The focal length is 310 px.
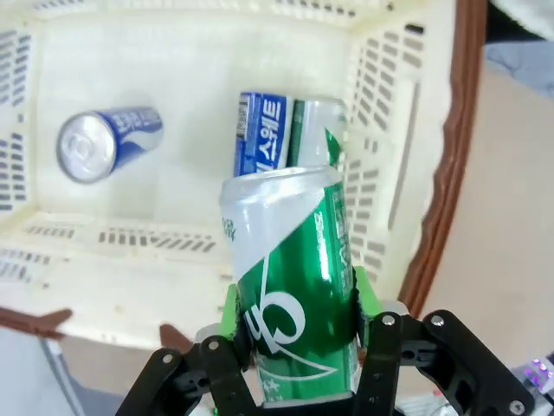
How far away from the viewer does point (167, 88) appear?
11.79 inches

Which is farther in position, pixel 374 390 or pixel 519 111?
pixel 519 111

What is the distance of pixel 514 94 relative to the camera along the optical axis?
13.40 inches

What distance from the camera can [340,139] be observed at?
29.3 centimetres

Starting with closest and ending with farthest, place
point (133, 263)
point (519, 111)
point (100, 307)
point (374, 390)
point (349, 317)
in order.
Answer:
point (374, 390), point (349, 317), point (100, 307), point (133, 263), point (519, 111)

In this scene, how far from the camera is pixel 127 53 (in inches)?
11.03

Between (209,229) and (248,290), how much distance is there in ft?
0.791

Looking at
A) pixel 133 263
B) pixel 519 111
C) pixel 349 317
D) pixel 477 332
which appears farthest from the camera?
pixel 477 332

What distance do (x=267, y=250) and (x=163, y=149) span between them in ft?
0.840

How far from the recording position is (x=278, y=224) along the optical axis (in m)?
0.108

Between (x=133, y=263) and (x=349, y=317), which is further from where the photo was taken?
(x=133, y=263)

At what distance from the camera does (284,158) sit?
0.294 metres

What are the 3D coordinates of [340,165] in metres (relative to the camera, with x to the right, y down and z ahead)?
(0.063, -0.047, 0.309)

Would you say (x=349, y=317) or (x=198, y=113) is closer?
(x=349, y=317)

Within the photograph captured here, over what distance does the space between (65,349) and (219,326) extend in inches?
18.37

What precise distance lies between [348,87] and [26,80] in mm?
370

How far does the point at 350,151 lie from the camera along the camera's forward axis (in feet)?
0.958

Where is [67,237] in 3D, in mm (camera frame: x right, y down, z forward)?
(-218, 26, 274)

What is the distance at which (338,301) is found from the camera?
11.6 cm

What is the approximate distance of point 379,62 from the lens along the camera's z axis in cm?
23.2

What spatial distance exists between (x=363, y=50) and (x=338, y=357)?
0.270 metres

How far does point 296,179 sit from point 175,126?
0.249 metres

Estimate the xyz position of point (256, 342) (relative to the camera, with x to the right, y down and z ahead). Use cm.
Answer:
(-0.8, 5.2, 12.0)
